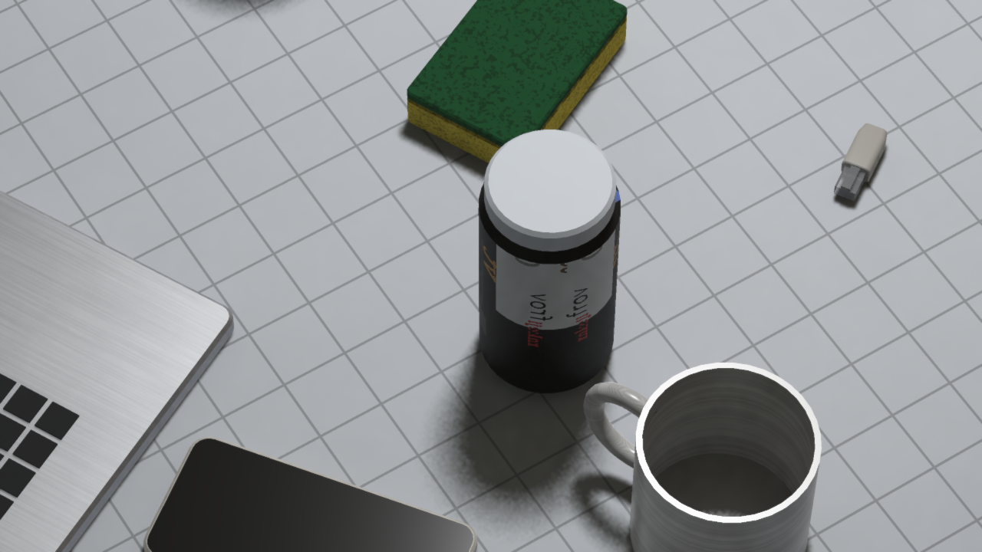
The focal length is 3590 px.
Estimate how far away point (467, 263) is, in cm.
184.9
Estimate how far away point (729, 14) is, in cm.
193.6
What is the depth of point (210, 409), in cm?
180.2
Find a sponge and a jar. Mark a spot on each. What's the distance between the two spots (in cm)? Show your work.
Sponge: at (514, 70), depth: about 188.2 cm
Jar: at (548, 261), depth: about 170.0 cm
Gap in the image plane: about 10.2 cm
Depth gap = 188.2 - 170.0 = 18.2 cm
Straight-line distance = sqrt(gap in the image plane^2 + depth gap^2) = sqrt(10.2^2 + 18.2^2) = 20.9 cm
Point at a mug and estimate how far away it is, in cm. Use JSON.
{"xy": [716, 460], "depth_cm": 178.1}
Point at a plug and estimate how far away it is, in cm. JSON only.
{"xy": [861, 160], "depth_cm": 186.9}
